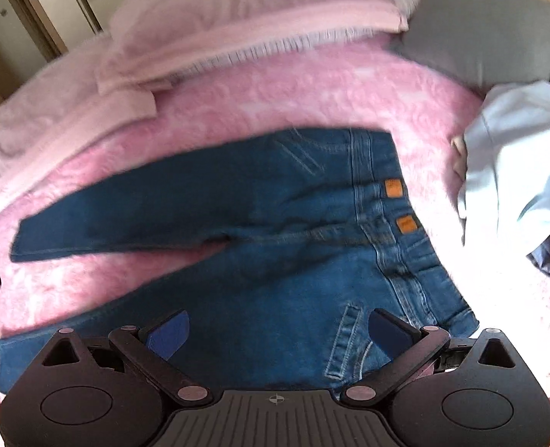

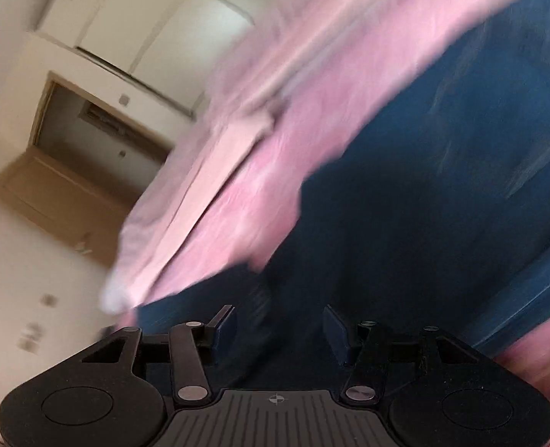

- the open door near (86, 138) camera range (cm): 214.6
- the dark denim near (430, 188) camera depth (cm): 18.2
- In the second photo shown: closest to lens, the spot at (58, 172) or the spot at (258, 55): spot at (258, 55)
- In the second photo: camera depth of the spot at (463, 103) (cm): 17.3
